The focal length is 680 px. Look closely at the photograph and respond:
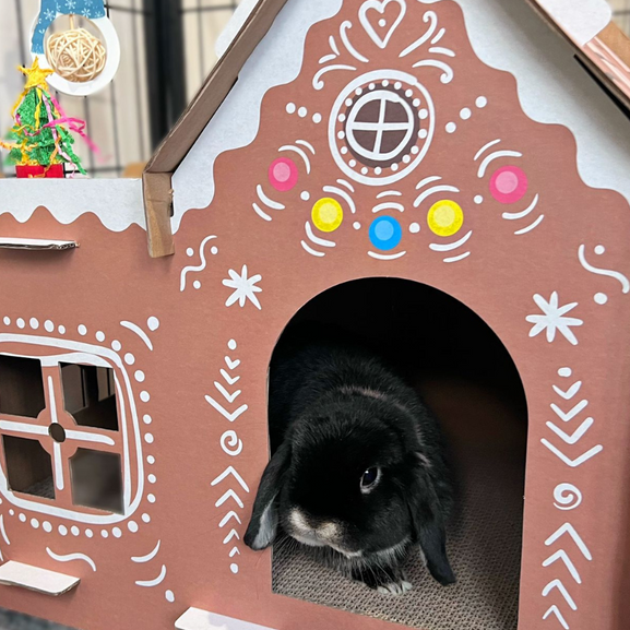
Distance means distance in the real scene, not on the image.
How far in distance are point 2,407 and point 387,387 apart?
47 centimetres

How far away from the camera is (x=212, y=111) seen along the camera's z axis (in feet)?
1.96

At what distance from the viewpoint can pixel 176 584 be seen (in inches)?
28.4

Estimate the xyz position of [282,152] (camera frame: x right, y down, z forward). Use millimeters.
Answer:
(-29, -141, 585)

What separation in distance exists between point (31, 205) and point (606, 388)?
1.87 ft

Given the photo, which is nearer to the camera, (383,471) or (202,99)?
(202,99)

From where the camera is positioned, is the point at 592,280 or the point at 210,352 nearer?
the point at 592,280

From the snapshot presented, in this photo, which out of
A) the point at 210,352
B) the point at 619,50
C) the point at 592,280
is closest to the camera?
the point at 592,280

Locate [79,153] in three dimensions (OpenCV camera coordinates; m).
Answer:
(-0.55, -0.37, 1.54)

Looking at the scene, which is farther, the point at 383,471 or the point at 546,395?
the point at 383,471

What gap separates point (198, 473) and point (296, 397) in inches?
7.4

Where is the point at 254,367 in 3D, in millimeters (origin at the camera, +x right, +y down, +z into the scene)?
(-57, 49, 638)

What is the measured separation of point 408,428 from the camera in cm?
76

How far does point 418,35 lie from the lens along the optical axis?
1.73 ft

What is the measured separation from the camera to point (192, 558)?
707 mm

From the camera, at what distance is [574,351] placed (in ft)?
1.75

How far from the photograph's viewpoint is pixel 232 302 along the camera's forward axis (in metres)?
0.63

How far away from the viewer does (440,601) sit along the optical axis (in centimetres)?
68

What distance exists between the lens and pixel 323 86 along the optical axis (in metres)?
0.56

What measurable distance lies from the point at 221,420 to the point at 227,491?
0.07 meters

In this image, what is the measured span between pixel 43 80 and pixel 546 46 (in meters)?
0.54

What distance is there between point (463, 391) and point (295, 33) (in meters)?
0.71

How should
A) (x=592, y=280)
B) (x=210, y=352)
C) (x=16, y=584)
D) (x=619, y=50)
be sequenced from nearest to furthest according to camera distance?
(x=592, y=280)
(x=210, y=352)
(x=16, y=584)
(x=619, y=50)
